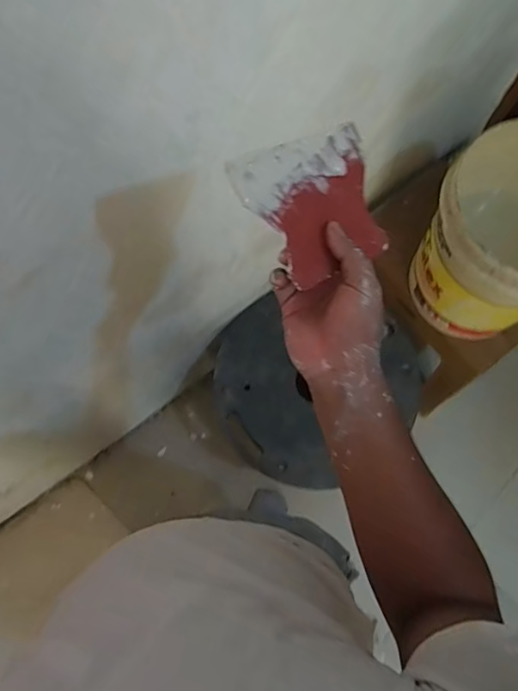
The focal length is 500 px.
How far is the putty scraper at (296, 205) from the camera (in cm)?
40.0
